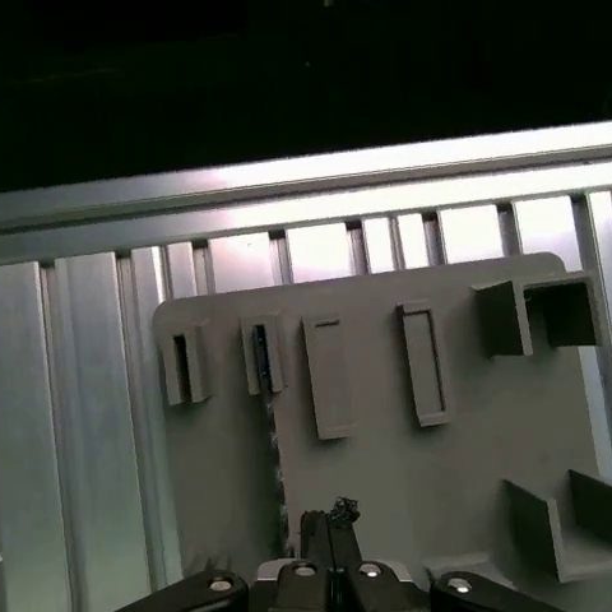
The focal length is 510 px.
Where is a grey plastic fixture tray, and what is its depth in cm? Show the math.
Pixel: (429, 392)
Edges: (174, 482), (589, 430)
Apparent size = sqrt((589 - 174)^2 + (482 - 430)^2) = 418 px
Real size ≈ 20.7 cm
Depth = focal length * real size / apparent size = 510 * 20.7 / 418 = 25.3 cm
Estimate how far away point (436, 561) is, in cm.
24.3
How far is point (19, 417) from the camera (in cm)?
25.0
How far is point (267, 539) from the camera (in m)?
0.24
